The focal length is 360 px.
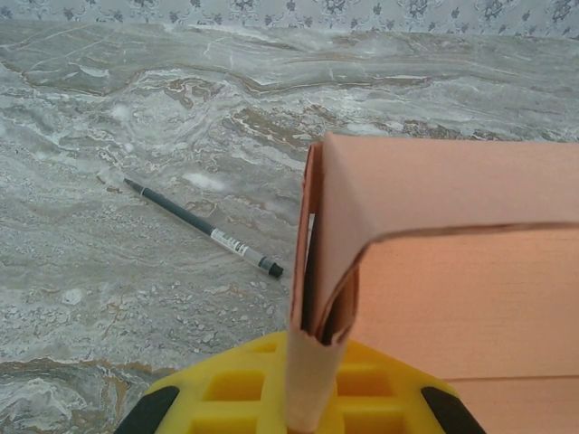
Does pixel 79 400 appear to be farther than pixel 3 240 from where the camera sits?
No

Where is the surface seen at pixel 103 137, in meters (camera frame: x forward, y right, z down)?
(0.284, -0.154, -0.064)

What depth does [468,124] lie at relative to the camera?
0.353 metres

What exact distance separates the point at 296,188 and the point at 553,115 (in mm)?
313

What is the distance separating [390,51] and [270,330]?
373 millimetres

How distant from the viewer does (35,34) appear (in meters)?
0.365

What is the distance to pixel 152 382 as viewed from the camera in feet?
0.595

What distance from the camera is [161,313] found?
20.4cm

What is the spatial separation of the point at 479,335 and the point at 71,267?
0.220 m

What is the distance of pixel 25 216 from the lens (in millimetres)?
232

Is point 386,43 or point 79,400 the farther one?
point 386,43

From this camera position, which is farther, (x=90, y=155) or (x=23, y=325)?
(x=90, y=155)

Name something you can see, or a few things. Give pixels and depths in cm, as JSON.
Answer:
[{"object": "dark pen", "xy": [193, 220], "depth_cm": 24.0}]

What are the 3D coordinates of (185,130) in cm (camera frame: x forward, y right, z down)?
(30.1, -9.2, -7.4)

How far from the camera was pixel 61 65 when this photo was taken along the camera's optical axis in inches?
13.31

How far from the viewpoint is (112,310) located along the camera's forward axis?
0.661ft

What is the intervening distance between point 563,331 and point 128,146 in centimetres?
29.3

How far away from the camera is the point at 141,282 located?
0.214 meters
